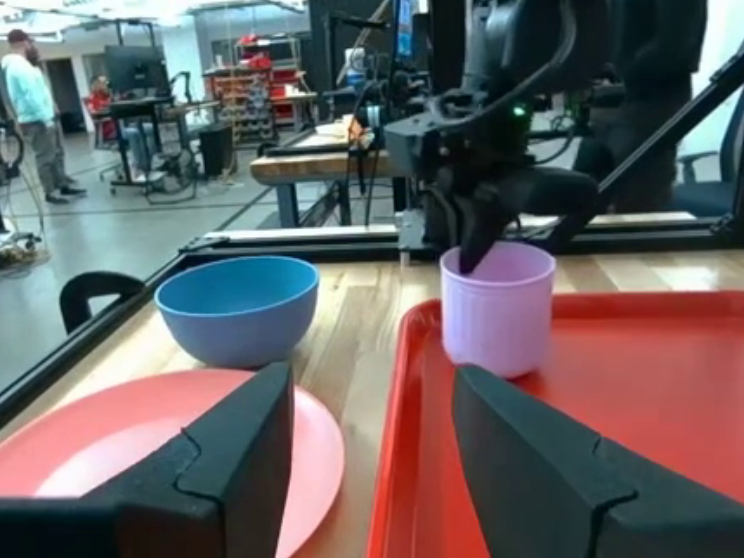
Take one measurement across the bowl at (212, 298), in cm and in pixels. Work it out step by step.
Actual size ≈ 13.1 cm
Edges: (162, 312), (313, 312)
Size in pixels = 313 - 162 = 151 px
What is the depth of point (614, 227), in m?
0.743
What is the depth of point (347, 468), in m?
0.376
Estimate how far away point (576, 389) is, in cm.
43.0
